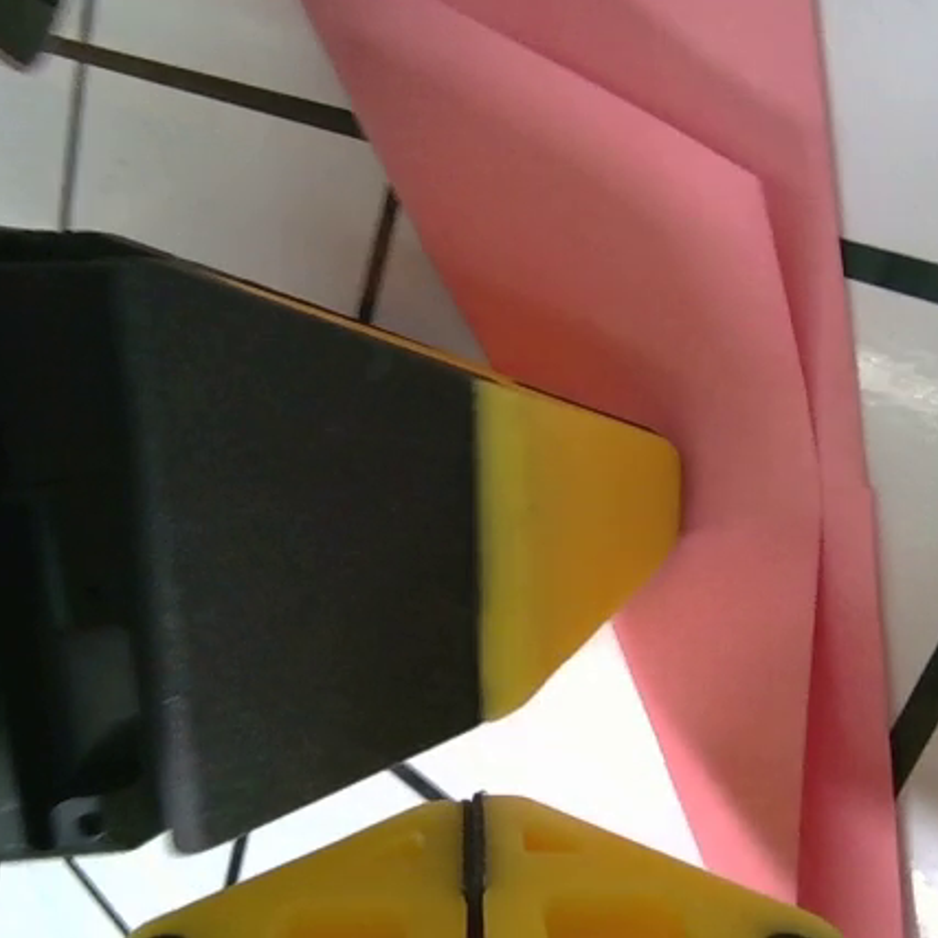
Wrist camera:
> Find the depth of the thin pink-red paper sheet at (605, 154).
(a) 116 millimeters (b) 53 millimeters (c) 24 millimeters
a
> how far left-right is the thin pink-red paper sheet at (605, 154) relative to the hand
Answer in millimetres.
right 18 millimeters
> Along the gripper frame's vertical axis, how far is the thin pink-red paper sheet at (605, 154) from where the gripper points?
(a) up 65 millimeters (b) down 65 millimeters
a
